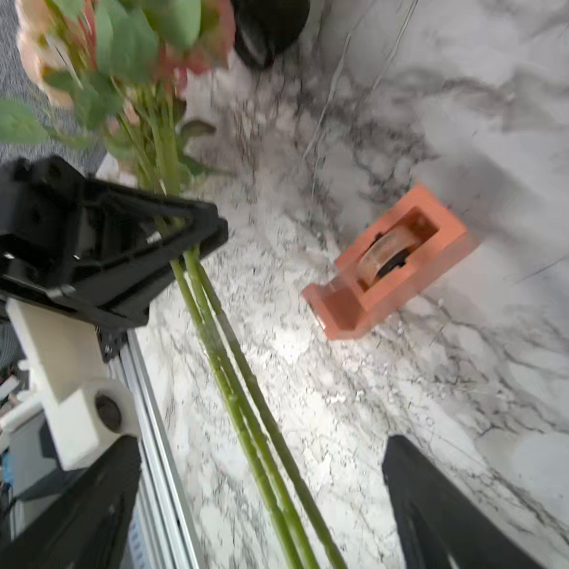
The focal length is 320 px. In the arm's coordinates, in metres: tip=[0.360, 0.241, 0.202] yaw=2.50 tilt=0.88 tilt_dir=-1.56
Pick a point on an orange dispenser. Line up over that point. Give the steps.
Orange dispenser: pixel (418, 240)
Going straight down, the gripper lands at: (412, 389)
Offset right in the image ~ 0.023 m
Offset up in the image ~ 0.097 m
Image right, in the arm's axes = (cos(yaw), sin(yaw)) = (cos(2.50), sin(2.50)) = (-0.801, 0.598)
Image up, in the arm's axes = (-sin(yaw), cos(yaw)) = (-0.598, -0.801)
Move = offset right * image right + offset up * image up = 0.023 * (-0.801, 0.598) + 0.097 * (-0.598, -0.801) = (-0.076, -0.064) m
Target = tip + move = (0.360, 0.241) + (-0.076, -0.064) = (0.284, 0.177) m
Length of the move = sqrt((-0.076)**2 + (-0.064)**2) = 0.099 m
Lined up to begin with (within 0.02 m)? 0.099 >= 0.02, so no
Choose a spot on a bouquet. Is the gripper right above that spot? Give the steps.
Bouquet: pixel (112, 56)
Going straight down, the gripper lands at: (412, 389)
Offset right in the image ~ -0.116 m
Offset up in the image ~ 0.193 m
Image right, in the arm's axes = (cos(yaw), sin(yaw)) = (cos(2.50), sin(2.50)) = (-0.801, 0.598)
Image up, in the arm's axes = (-sin(yaw), cos(yaw)) = (-0.598, -0.801)
Move = offset right * image right + offset up * image up = -0.116 * (-0.801, 0.598) + 0.193 * (-0.598, -0.801) = (-0.022, -0.224) m
Target = tip + move = (0.360, 0.241) + (-0.022, -0.224) = (0.338, 0.017) m
Length of the move = sqrt((-0.022)**2 + (-0.224)**2) = 0.225 m
Lined up (within 0.02 m)? 0.225 >= 0.02, so no
